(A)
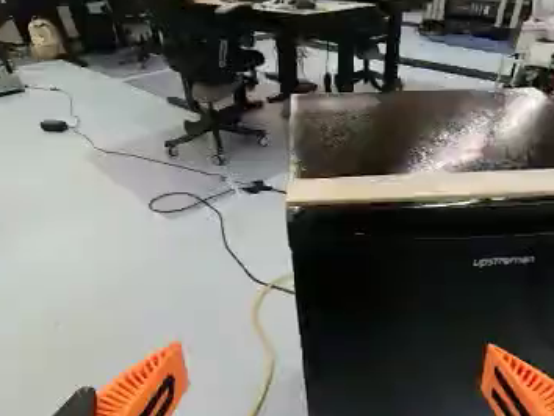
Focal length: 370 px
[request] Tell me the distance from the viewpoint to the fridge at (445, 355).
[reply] I'd estimate 469 mm.
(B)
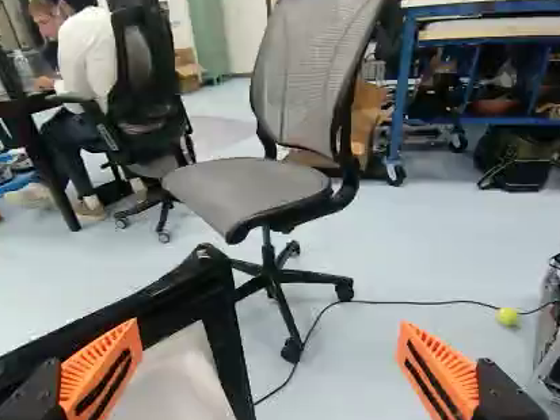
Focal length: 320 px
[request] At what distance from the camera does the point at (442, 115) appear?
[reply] About 2124 mm from the camera.
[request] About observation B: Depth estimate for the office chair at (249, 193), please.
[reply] Estimated at 945 mm.
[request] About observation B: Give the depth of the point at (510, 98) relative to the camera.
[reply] 2042 mm from the camera.
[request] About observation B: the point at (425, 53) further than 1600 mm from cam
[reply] yes
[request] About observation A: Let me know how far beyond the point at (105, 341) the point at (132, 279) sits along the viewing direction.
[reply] By about 275 mm.
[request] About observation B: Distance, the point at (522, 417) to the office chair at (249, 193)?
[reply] ~867 mm
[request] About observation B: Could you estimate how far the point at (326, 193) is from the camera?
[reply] Roughly 971 mm from the viewpoint.
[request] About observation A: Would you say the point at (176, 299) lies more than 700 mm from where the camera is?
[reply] yes
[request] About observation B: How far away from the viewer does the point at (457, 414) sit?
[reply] 116 mm from the camera.
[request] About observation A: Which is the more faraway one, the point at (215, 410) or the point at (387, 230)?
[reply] That's the point at (215, 410).
